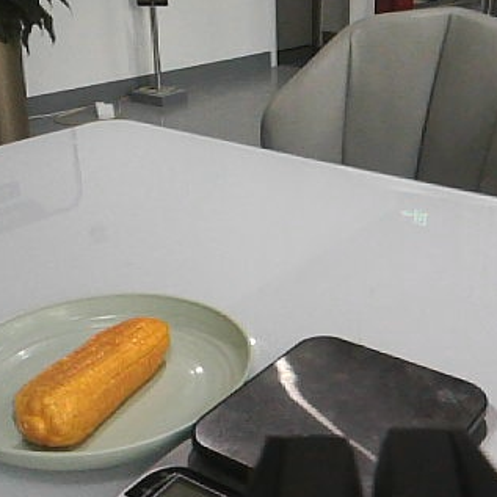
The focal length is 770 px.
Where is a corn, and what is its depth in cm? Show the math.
Pixel: (69, 399)
Edges: (73, 352), (115, 408)
Size in the image = sqrt((115 - 73)^2 + (408 - 352)^2) = 70 px
Physical size: about 4.4 cm
Depth = focal length * physical size / size in the image = 770 * 4.4 / 70 = 48.4 cm
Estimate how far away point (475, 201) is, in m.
0.91
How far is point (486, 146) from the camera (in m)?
1.18
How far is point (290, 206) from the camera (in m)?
0.88
